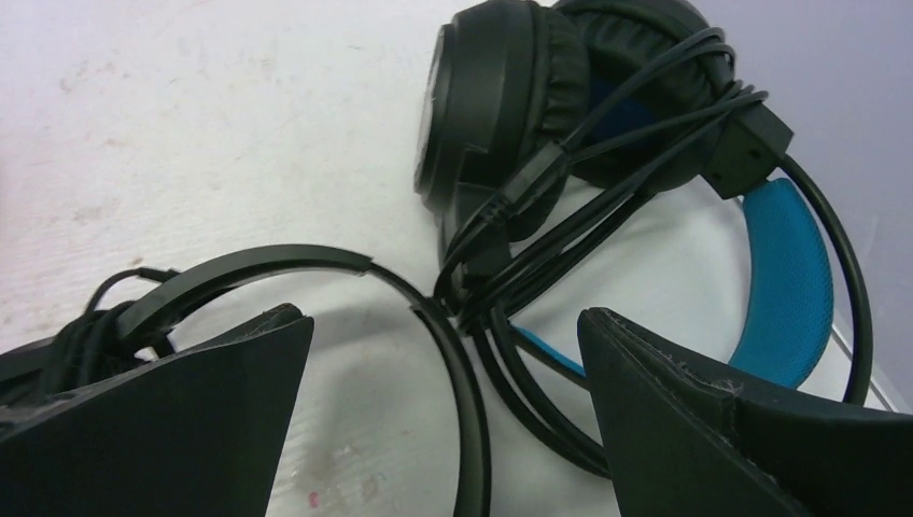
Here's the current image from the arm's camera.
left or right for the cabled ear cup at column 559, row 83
Right.
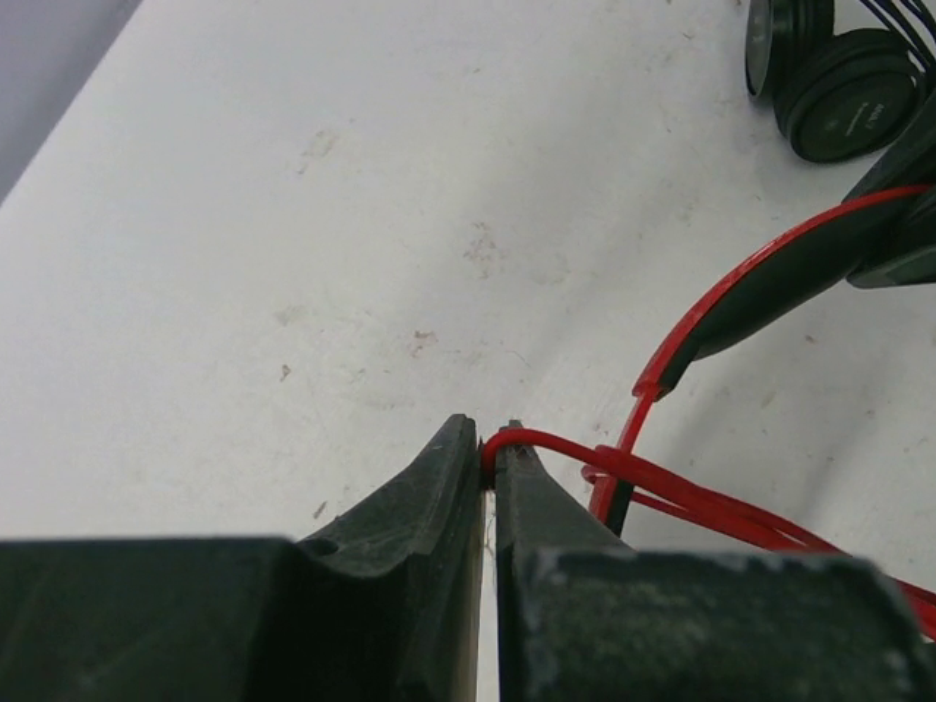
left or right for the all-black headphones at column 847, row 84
Right.
